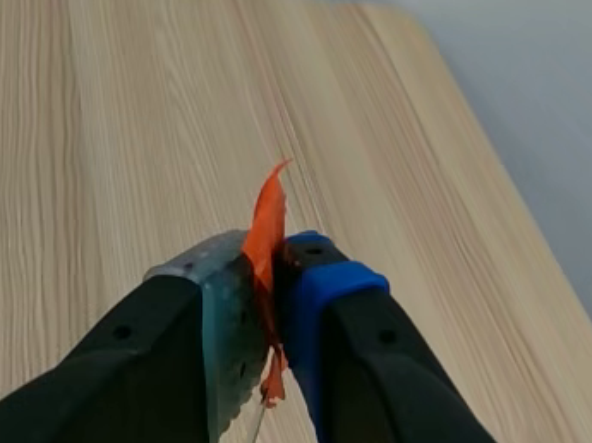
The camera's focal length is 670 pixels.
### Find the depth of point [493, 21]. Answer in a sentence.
The camera is separated from point [493, 21] by 78.6 cm.

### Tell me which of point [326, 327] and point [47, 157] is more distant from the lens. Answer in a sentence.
Of the pair point [326, 327] and point [47, 157], the one farther out is point [47, 157].

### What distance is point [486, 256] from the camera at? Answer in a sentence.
Looking through the camera, point [486, 256] is about 59.6 cm away.

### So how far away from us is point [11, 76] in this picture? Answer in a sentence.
Point [11, 76] sits 56.8 cm from the camera.

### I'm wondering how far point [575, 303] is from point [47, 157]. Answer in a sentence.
The distance separating point [47, 157] and point [575, 303] is roughly 46.5 cm.

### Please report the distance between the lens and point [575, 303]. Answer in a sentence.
Point [575, 303] appears at a camera distance of 59.1 cm.

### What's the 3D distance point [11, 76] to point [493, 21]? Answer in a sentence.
The vector from point [11, 76] to point [493, 21] has a length of 52.8 cm.

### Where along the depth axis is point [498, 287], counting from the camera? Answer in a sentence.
Measured from the camera, point [498, 287] is 57.7 cm away.

